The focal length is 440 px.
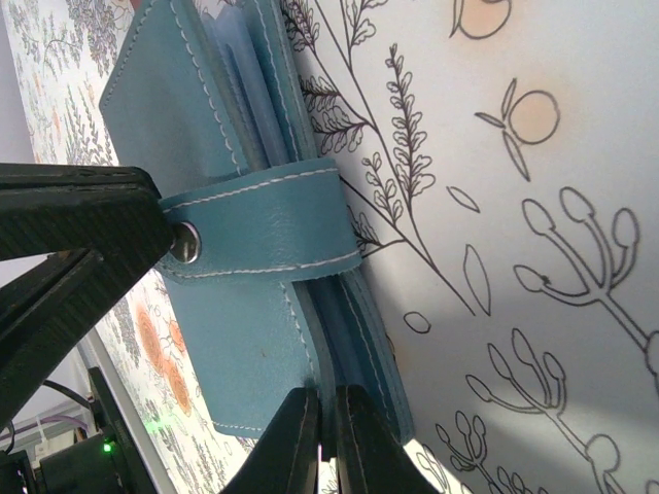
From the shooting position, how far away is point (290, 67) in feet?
0.291

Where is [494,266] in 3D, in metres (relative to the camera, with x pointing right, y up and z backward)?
(0.025, -0.003, -0.068)

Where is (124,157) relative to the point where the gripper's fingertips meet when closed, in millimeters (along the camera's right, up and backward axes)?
(-61, 61, -33)

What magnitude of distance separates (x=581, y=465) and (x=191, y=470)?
24.4 cm

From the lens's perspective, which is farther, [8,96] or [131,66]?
[8,96]

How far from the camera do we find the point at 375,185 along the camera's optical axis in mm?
84

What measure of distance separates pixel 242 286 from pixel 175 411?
0.612 ft

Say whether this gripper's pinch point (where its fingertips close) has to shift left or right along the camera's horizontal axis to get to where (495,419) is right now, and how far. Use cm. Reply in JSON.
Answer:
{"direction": "right", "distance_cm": 2.7}

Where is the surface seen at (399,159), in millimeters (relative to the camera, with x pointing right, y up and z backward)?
(12, 16, -78)

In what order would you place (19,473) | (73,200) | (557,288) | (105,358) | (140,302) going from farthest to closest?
1. (105,358)
2. (19,473)
3. (140,302)
4. (73,200)
5. (557,288)

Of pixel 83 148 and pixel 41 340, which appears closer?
pixel 41 340

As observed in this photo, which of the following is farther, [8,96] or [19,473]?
[8,96]

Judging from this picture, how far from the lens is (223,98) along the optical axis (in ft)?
0.278

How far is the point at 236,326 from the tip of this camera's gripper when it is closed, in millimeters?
30

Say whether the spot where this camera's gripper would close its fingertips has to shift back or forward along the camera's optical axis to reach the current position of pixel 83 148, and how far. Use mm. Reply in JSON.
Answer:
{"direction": "forward", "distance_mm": 182}

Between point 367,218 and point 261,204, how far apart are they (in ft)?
0.069

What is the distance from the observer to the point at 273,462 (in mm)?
60

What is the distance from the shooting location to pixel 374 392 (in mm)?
91

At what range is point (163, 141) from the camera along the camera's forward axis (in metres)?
0.106

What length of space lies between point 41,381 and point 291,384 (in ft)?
0.177

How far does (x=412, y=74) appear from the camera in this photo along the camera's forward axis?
7.2cm

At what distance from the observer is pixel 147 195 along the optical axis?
3.55 inches

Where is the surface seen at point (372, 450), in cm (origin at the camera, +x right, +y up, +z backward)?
(0.6, -2.9, -6.3)

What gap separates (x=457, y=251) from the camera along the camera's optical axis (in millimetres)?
73

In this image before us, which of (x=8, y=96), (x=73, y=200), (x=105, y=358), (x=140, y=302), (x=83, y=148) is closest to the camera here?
(x=73, y=200)

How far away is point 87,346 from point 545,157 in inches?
20.95
